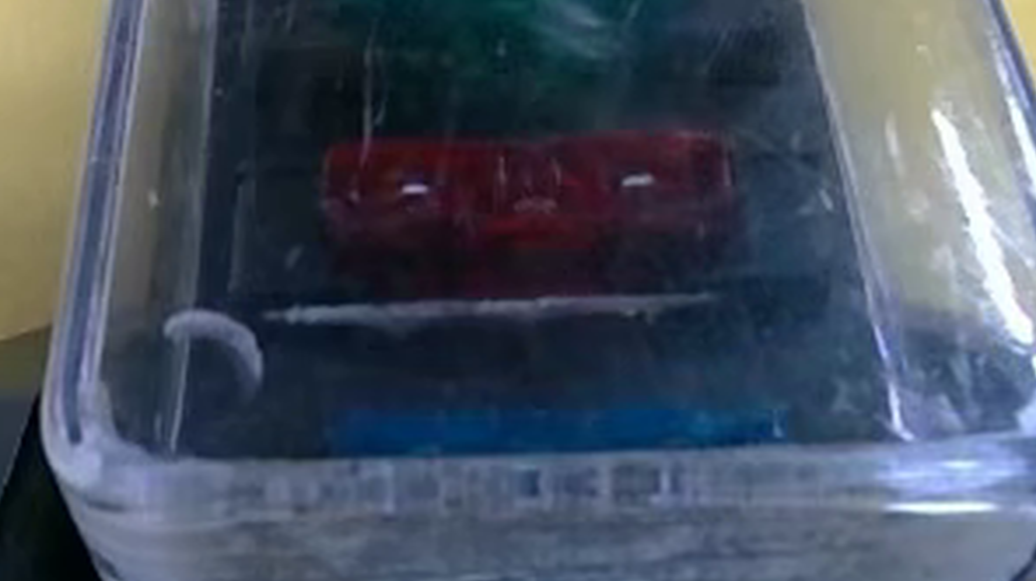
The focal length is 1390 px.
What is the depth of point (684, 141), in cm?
6.5
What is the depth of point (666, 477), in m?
0.054
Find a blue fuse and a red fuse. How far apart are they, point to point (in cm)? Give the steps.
Blue fuse: pixel (474, 432), depth: about 5.6 cm
Red fuse: pixel (614, 208), depth: about 6.3 cm
Difference across the image: about 1.1 cm
Depth difference = 6.3 - 5.6 = 0.7 cm
Total distance = sqrt(difference across the image^2 + depth difference^2) = sqrt(1.1^2 + 0.7^2) = 1.3 cm
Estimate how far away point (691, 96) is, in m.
0.067
